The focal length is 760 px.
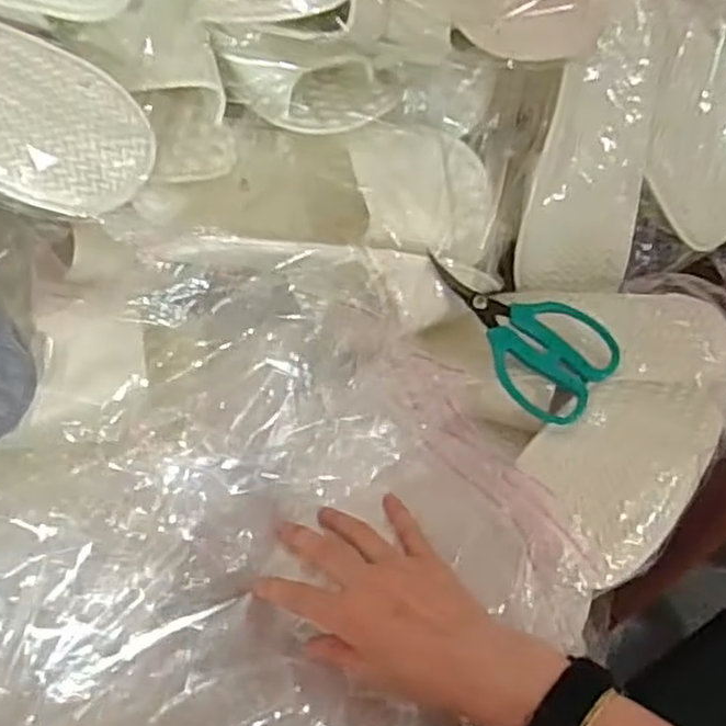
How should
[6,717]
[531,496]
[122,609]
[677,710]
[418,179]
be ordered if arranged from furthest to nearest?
[677,710], [418,179], [531,496], [122,609], [6,717]

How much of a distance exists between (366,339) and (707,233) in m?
0.324

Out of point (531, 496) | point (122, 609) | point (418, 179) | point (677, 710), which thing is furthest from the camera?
point (677, 710)

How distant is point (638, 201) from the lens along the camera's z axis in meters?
0.624

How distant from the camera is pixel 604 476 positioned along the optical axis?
1.695 feet

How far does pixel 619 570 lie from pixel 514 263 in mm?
255

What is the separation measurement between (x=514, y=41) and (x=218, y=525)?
0.387m

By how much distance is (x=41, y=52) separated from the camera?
466mm

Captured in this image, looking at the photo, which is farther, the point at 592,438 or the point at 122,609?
the point at 592,438

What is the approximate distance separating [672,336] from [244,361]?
313 mm

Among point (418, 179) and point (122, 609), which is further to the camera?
point (418, 179)

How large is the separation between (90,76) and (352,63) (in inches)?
7.73

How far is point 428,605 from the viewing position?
1.327ft

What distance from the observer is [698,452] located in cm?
53.2

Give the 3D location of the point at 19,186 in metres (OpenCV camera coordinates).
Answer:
(-0.182, -0.090, 0.423)

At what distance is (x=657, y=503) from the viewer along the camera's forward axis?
51.0 centimetres

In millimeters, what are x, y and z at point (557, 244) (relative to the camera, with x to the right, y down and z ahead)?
(155, -90, 620)

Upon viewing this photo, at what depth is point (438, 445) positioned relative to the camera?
0.526 metres

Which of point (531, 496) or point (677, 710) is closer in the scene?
point (531, 496)

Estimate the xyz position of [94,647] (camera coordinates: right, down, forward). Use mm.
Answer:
(-154, 165, 424)

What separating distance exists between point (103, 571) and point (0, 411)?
0.350ft

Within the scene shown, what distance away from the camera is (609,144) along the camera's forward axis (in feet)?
1.962

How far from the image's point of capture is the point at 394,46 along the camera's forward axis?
58.4 centimetres
